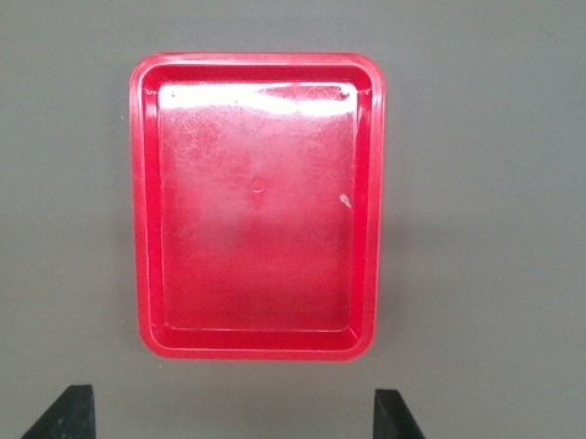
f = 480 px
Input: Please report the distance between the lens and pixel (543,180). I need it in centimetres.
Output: The depth is 54.2 centimetres.
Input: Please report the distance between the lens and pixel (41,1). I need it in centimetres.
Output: The depth is 50.0 centimetres.
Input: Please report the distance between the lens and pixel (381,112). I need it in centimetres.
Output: The depth is 49.6 centimetres.
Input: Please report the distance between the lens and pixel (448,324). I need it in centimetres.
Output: The depth is 56.5 centimetres.
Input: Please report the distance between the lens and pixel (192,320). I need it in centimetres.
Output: The depth is 55.6 centimetres.
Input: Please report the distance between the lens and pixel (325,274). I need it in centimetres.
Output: The depth is 55.0 centimetres.
